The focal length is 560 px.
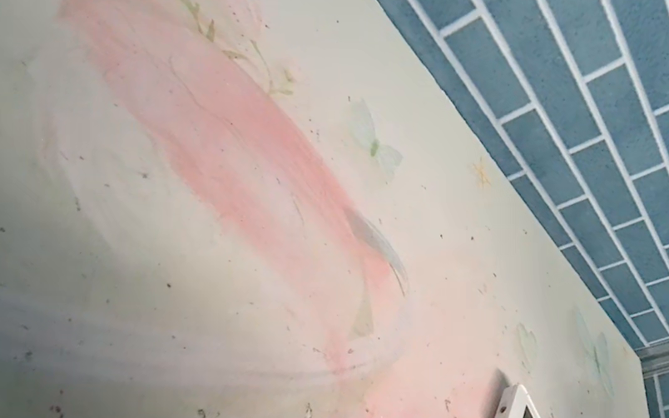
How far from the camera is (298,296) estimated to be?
258mm

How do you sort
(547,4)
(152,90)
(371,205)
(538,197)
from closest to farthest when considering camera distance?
(152,90), (371,205), (547,4), (538,197)

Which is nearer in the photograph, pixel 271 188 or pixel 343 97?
pixel 271 188

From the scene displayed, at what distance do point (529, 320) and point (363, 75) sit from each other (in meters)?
0.22

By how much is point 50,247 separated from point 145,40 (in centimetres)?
9.3

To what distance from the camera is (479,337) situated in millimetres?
367

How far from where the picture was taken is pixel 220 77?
0.912 feet

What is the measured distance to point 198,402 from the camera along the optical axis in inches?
8.00

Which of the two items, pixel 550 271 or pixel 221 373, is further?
pixel 550 271

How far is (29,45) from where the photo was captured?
0.721ft

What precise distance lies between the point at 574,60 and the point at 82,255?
0.40 meters

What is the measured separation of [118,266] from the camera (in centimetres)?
20.6

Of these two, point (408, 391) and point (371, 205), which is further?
point (371, 205)

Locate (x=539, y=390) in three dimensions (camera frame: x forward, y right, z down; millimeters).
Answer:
(411, 160, 133)

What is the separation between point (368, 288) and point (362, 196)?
2.01 inches

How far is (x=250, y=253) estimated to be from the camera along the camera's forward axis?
249 millimetres

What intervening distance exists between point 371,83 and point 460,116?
124mm

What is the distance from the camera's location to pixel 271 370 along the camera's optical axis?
0.758 ft

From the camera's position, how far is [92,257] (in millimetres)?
202

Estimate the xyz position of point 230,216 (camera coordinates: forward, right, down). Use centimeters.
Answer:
(24.9, -3.8, 0.6)

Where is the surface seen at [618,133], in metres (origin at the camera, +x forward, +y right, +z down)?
(0.498, 0.261, -0.069)

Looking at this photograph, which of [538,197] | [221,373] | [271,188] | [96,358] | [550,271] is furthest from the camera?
[538,197]

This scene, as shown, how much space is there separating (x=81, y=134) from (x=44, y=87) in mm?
15
